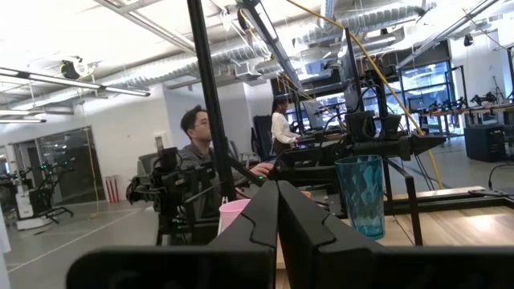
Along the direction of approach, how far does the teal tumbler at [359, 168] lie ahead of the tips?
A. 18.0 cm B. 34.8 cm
B. 34.8 cm
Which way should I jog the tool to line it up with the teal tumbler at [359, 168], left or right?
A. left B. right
B. right
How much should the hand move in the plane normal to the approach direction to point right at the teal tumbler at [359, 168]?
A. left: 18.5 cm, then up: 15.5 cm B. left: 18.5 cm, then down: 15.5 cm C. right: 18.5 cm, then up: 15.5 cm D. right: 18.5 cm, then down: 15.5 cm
D. right: 18.5 cm, then down: 15.5 cm
